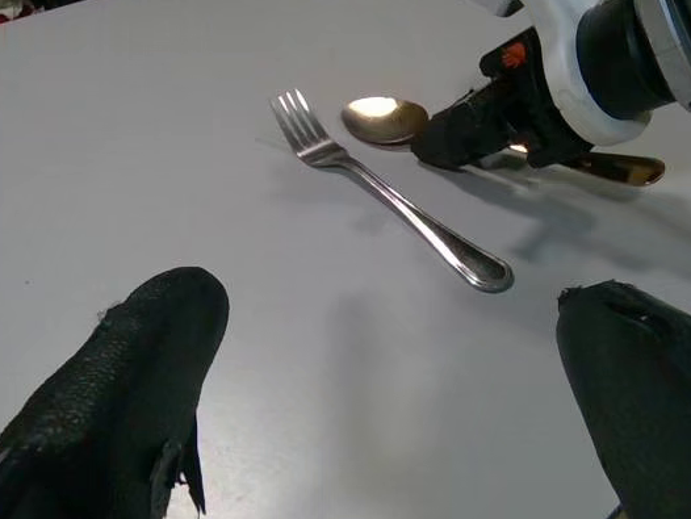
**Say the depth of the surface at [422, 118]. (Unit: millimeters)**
~336 millimeters

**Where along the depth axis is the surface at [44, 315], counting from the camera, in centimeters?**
~25.3 centimeters

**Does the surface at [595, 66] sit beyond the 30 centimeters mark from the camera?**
No

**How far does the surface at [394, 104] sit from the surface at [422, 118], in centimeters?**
~2.5 centimeters

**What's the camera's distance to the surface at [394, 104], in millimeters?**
~349 millimeters

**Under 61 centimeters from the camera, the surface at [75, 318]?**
Yes

